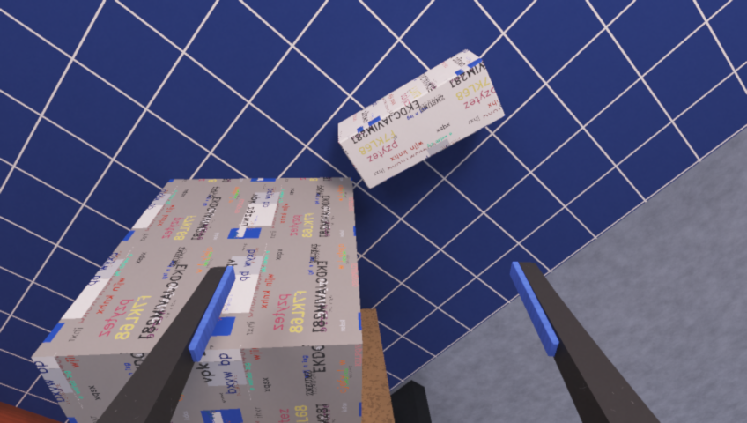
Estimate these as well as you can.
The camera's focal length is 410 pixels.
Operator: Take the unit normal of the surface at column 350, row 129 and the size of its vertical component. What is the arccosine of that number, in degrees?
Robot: 90 degrees
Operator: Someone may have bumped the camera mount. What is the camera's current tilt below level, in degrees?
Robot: 59 degrees
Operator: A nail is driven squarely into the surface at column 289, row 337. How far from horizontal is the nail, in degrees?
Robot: 0 degrees
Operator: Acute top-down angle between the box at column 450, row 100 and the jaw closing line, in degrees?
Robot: 29 degrees
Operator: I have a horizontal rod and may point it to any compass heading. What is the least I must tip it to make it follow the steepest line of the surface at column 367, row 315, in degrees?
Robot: 74 degrees
